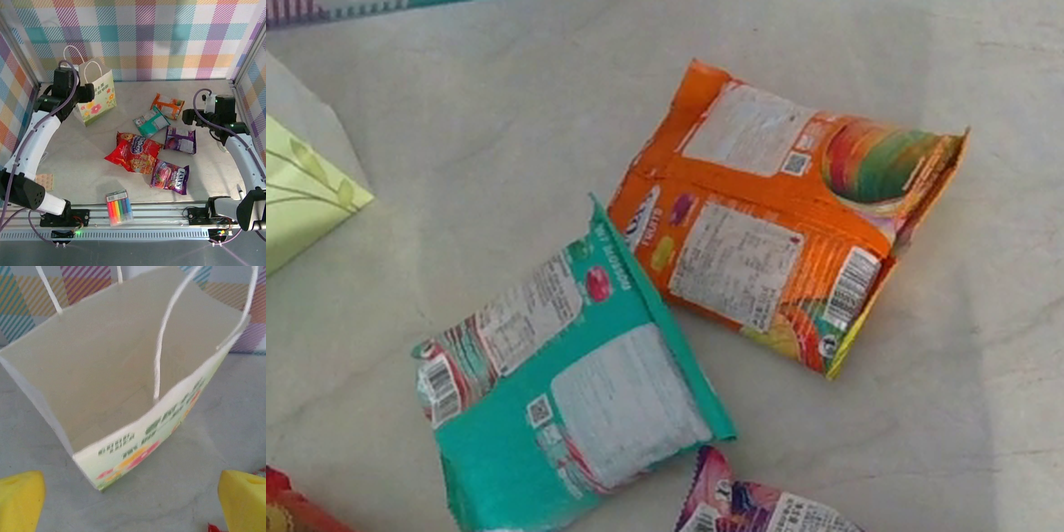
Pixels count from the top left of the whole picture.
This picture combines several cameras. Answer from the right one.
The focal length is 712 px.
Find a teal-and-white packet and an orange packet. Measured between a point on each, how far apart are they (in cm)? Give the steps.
Teal-and-white packet: at (564, 395), depth ≈ 31.6 cm
Orange packet: at (781, 214), depth ≈ 33.0 cm
Gap in the image plane ≈ 12.8 cm
Depth gap = 33.0 − 31.6 = 1.4 cm
Straight-line distance = √(gap in the image plane² + depth gap²) = √(12.8² + 1.4²) = 12.9 cm
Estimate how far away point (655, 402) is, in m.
0.306
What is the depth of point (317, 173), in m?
0.428
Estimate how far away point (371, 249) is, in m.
0.446
